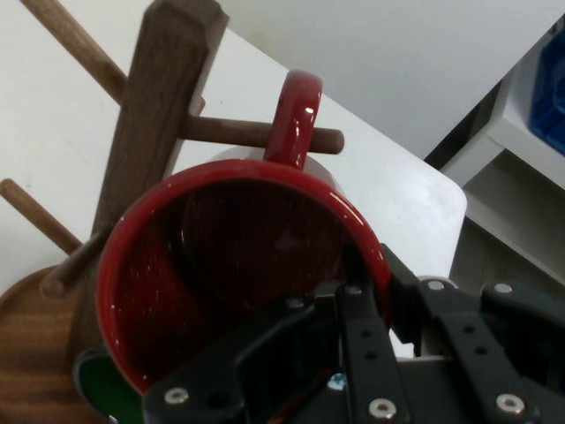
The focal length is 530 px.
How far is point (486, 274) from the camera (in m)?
1.431
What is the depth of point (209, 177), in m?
0.158
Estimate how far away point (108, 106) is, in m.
0.524
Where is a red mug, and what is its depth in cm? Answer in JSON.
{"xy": [234, 234], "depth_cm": 23.2}
